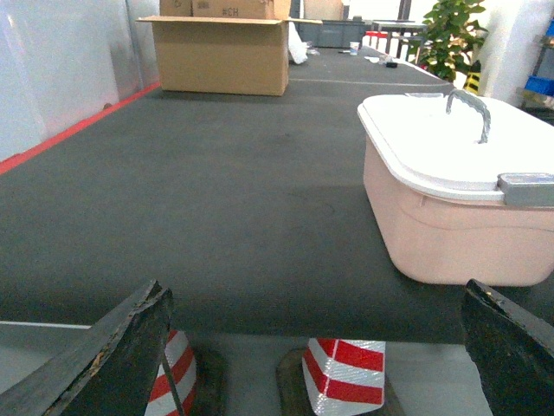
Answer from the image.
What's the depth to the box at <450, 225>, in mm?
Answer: Somewhere near 359 mm.
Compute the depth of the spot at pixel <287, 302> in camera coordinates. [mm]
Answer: The depth is 426 mm.
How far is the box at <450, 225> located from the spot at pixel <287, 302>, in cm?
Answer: Somewhere around 20.3 cm.
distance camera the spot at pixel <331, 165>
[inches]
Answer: 29.4 in, roughly.
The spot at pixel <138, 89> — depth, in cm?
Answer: The depth is 134.3 cm.
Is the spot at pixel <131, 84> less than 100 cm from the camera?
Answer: nope
